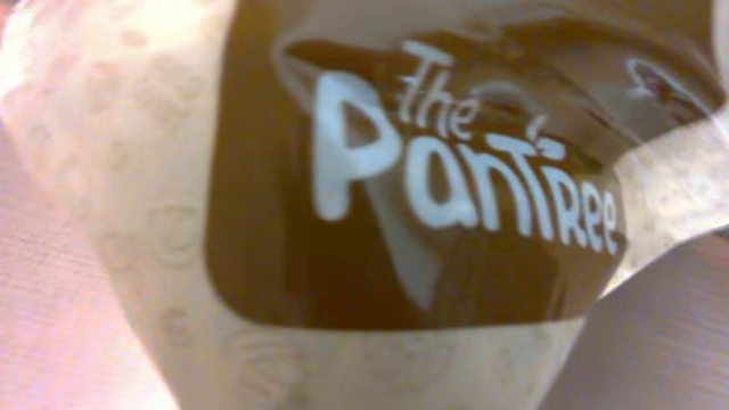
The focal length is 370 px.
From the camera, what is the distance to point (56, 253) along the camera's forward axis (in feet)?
0.379

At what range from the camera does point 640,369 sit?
0.138m

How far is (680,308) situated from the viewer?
125mm

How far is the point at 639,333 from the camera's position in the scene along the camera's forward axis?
0.130 meters

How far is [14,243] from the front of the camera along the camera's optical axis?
114mm

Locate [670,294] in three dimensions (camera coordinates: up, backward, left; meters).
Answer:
(-0.030, -0.122, -0.101)

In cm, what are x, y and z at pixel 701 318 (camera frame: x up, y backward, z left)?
(-3.9, -12.6, -11.5)

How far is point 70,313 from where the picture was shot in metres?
0.126

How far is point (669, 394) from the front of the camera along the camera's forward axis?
0.472 feet

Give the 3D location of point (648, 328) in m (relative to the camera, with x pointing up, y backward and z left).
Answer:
(-0.043, -0.129, -0.099)

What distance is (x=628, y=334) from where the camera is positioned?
0.130 meters

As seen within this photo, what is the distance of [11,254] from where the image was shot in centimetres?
11.6
